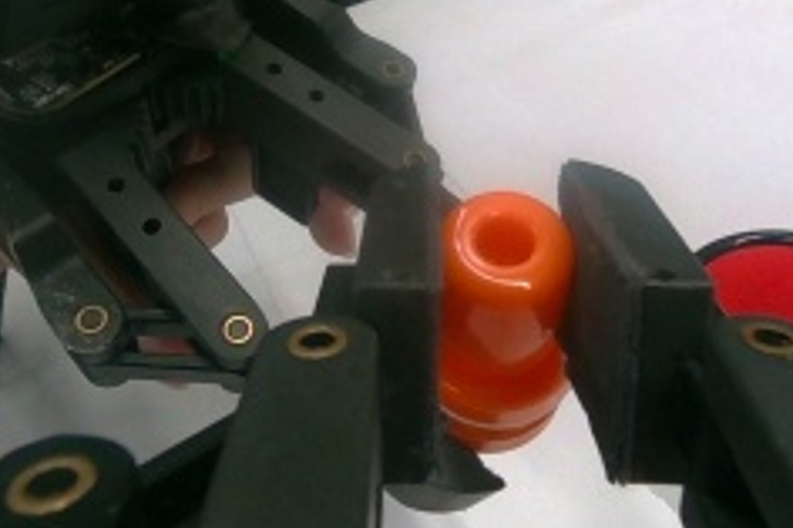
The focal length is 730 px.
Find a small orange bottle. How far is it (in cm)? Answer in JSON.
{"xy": [509, 264], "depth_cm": 9.4}
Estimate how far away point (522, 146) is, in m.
0.34
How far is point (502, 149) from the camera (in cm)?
34.0
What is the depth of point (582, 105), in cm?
35.8
